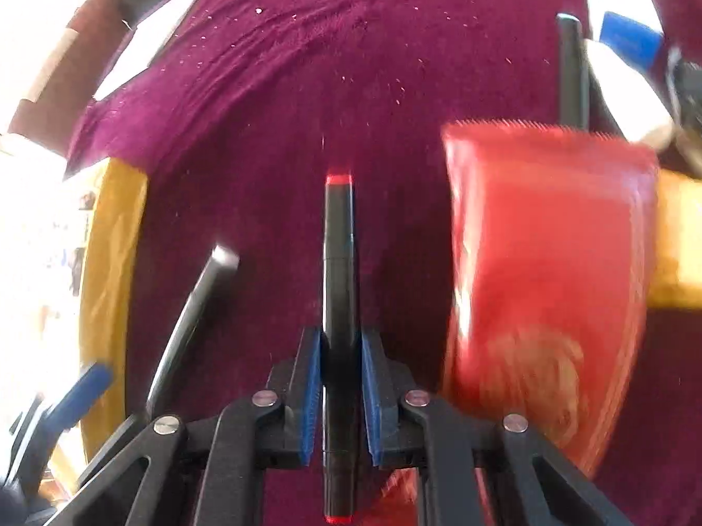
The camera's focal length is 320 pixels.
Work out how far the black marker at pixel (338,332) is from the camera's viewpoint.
It's about 4.1 in away.
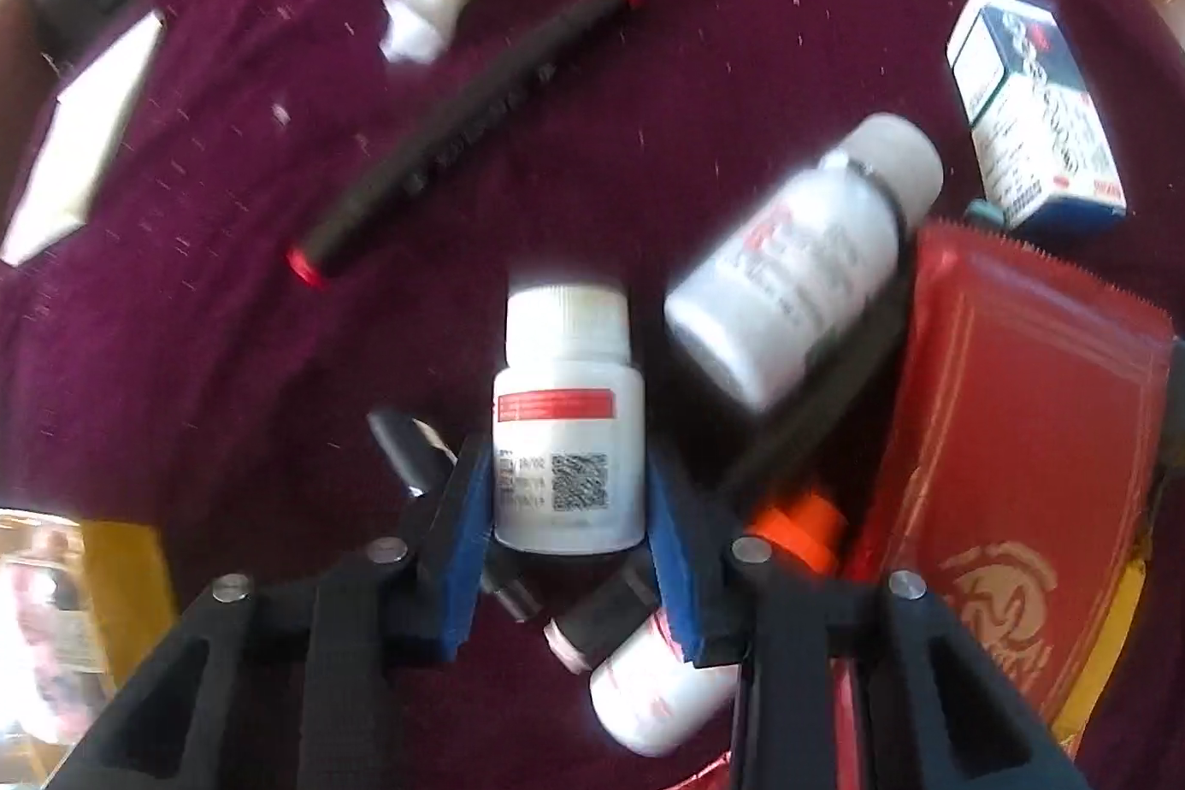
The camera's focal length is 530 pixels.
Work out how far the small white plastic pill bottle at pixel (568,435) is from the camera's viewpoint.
It's about 4.0 in away.
